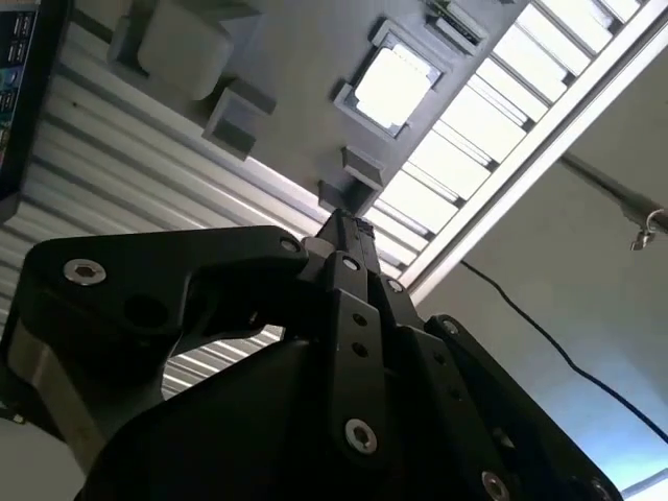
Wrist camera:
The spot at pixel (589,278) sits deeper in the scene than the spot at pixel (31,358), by 1.35 m.
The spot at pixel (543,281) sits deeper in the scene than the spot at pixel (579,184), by 0.19 m.
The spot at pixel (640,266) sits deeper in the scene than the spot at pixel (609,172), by 0.18 m.
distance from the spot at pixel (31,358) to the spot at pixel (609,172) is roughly 1.46 m
